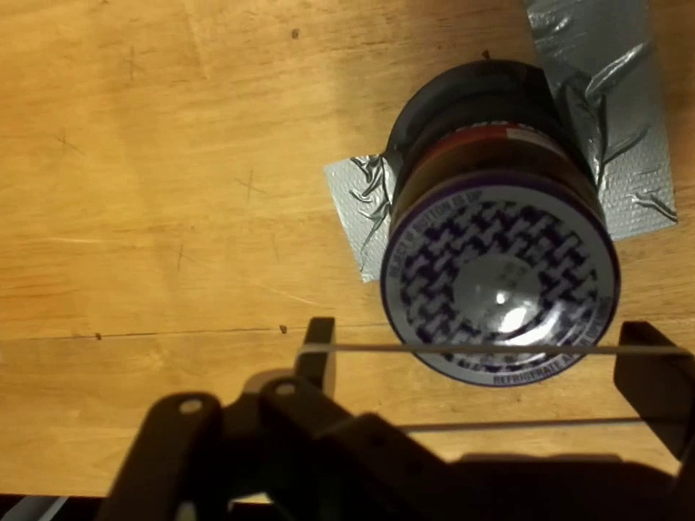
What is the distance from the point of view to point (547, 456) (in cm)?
33.5

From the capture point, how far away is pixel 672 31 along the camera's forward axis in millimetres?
223

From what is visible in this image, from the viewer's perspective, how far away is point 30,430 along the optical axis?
438mm

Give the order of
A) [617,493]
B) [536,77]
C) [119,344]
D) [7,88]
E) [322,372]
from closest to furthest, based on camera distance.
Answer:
[617,493] → [322,372] → [536,77] → [7,88] → [119,344]

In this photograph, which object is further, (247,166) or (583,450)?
(583,450)

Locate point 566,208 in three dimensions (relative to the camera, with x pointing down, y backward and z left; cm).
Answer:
(-1.4, -14.3, -6.0)

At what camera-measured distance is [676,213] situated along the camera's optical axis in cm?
25.4

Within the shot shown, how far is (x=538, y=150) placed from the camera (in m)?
0.17

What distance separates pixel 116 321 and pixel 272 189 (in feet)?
0.51

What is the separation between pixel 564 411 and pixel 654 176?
15.1 centimetres

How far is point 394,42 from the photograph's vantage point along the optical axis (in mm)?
252

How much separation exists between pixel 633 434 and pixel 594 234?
0.758 feet

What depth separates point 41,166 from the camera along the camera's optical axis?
329mm

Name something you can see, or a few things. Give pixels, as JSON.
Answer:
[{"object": "rubber band", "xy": [509, 349]}]

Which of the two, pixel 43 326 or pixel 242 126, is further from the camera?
pixel 43 326

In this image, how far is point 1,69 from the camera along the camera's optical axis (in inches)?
12.06

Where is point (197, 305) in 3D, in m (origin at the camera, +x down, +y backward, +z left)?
(0.029, -0.347, 0.096)

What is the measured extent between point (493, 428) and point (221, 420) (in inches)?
10.44
